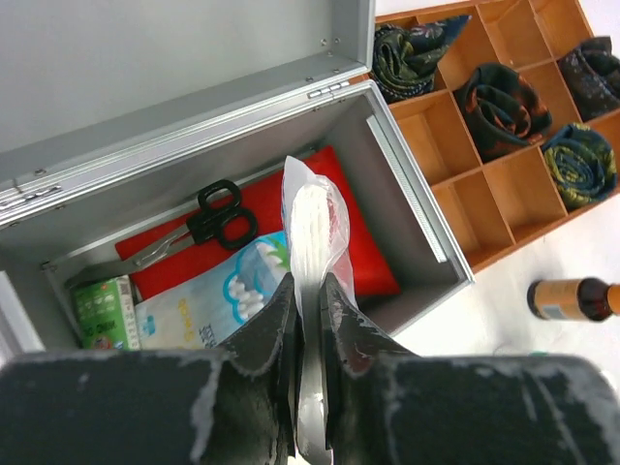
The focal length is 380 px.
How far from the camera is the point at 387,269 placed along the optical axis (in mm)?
304

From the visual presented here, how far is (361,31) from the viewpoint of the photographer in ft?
0.788

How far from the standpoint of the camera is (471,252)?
39.5cm

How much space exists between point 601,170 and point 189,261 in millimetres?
446

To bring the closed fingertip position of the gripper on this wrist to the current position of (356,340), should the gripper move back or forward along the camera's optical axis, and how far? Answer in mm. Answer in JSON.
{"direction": "back", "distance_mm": 67}

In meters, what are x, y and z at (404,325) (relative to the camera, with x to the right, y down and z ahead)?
(0.055, 0.058, 0.234)

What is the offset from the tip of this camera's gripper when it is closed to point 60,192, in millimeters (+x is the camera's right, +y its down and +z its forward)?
(-124, -39, 35)

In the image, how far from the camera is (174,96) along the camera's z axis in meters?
0.227

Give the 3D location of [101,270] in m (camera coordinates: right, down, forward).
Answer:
(-0.158, 0.029, 0.277)

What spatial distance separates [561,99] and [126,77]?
46.1 centimetres

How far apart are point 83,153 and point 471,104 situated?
0.328 meters

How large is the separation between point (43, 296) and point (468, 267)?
274mm

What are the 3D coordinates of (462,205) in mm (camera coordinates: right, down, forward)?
(158, -28, 408)

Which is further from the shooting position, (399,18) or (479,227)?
(479,227)

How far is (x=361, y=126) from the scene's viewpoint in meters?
0.280

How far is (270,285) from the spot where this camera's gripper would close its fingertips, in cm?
10.6

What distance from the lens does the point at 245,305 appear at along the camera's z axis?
24.8cm

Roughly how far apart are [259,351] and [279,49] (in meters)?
0.223

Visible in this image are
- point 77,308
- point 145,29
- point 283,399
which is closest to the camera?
point 283,399

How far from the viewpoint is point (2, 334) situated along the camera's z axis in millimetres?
173

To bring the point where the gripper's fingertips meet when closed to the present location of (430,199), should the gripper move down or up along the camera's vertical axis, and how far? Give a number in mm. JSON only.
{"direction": "up", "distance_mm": 41}

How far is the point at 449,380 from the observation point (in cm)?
3.2

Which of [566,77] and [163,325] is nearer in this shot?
[163,325]

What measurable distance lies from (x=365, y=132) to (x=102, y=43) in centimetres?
17.2

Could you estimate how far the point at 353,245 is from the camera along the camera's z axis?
295 millimetres

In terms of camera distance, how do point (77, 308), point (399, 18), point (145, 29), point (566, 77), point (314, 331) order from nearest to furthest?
point (314, 331), point (145, 29), point (77, 308), point (399, 18), point (566, 77)

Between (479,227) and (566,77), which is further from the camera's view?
(566,77)
